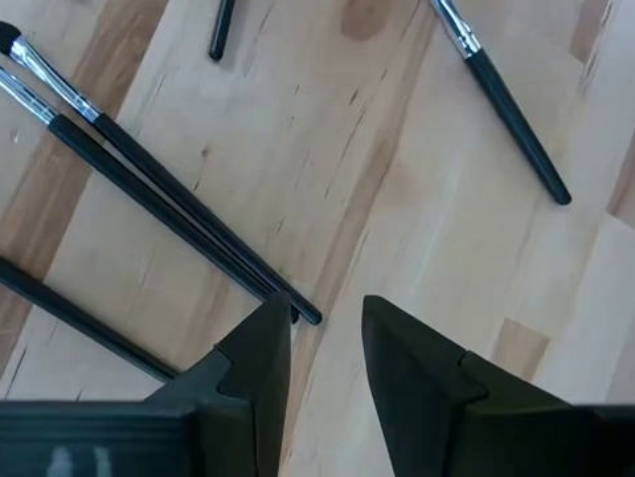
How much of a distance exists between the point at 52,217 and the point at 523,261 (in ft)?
0.636

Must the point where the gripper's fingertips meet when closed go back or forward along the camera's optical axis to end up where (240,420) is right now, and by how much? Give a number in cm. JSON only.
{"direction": "back", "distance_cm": 6.5}

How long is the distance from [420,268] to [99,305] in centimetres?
12.4

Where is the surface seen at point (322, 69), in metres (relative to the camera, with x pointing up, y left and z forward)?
(0.063, -0.001, 0.162)

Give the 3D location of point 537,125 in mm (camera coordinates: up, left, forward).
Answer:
(52, -101, 202)

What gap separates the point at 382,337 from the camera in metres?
0.089

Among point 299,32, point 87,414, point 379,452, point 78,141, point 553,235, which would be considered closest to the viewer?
point 87,414

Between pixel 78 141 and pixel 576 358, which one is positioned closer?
pixel 78 141

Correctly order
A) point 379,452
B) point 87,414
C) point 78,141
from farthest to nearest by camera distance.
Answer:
1. point 379,452
2. point 78,141
3. point 87,414

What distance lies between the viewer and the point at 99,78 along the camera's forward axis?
0.134 m

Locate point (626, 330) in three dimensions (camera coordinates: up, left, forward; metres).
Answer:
(-0.048, -0.162, 0.231)

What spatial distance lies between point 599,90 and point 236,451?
0.244 meters

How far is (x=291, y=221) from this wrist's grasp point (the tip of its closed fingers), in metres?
0.059

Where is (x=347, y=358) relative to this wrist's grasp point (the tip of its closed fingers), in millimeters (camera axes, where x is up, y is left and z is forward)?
(-28, -7, 62)

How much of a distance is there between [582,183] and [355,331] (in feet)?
0.450

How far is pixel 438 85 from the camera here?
7.12 inches

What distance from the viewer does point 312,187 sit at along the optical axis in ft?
0.534

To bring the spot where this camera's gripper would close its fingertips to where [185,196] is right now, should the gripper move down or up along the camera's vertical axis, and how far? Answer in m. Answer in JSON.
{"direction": "up", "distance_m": 0.034}

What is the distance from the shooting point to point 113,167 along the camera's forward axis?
0.134 metres

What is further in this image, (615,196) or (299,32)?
(615,196)

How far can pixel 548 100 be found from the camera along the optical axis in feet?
0.666

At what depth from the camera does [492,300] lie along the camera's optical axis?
19.7 cm

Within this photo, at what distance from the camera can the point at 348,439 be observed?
0.572ft

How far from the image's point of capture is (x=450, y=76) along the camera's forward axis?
0.600 feet

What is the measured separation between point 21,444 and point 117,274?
4.49 inches

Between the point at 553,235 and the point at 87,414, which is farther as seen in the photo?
the point at 553,235

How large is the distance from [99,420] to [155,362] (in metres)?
0.120
